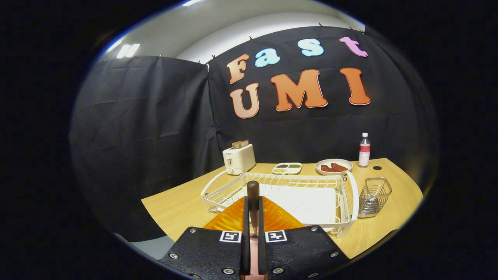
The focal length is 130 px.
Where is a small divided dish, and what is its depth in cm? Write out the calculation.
Location: (286, 168)
Opposite edges: (272, 168), (301, 168)
Size in the image = 301 - 272 = 29 px
Real size: about 15.2 cm
Distance = focal length * real size / size in the image = 130 * 15.2 / 29 = 68.1 cm
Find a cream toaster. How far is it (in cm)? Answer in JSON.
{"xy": [239, 158], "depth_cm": 64.2}
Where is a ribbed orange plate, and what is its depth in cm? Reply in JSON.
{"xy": [227, 223], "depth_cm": 8.5}
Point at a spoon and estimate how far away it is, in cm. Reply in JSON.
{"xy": [253, 189], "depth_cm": 12.7}
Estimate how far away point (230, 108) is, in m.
1.04
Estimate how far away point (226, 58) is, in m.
0.98
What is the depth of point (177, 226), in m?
0.25
